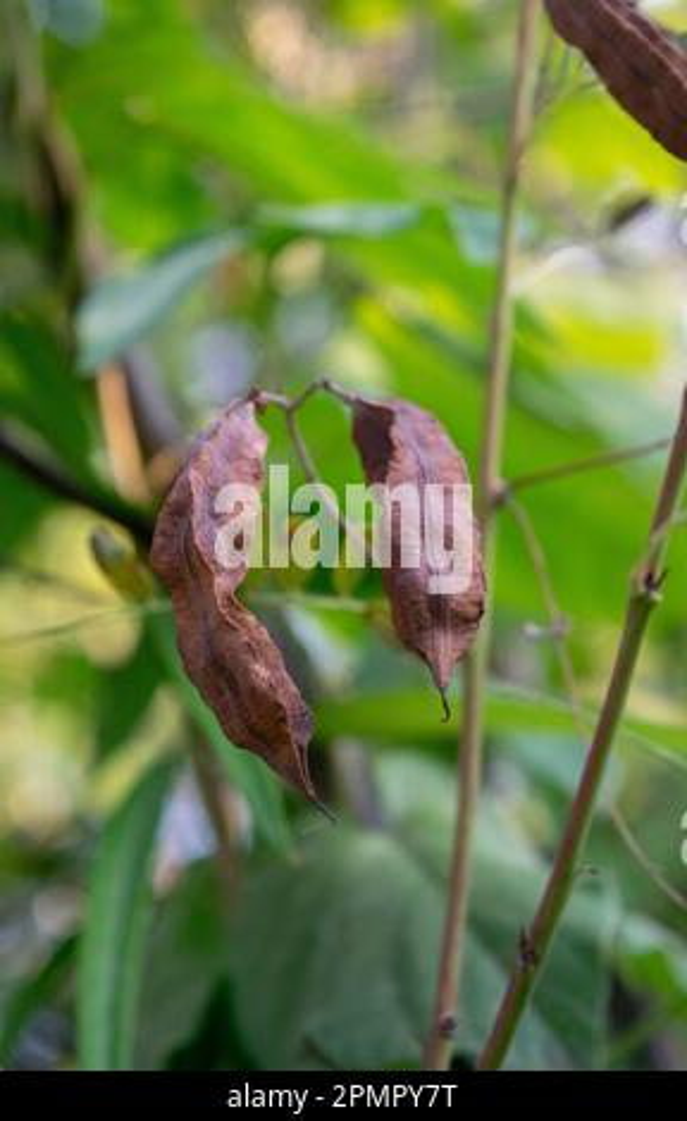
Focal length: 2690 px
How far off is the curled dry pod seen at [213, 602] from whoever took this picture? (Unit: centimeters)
32.7 centimeters

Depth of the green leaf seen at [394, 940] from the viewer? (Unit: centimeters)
51.4 centimeters

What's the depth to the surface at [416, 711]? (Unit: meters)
0.526 meters

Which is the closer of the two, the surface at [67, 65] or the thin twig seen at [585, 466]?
the thin twig seen at [585, 466]

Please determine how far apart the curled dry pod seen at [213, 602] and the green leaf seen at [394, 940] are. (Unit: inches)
7.9 inches

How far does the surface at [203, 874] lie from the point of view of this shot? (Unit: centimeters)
58.6 centimeters

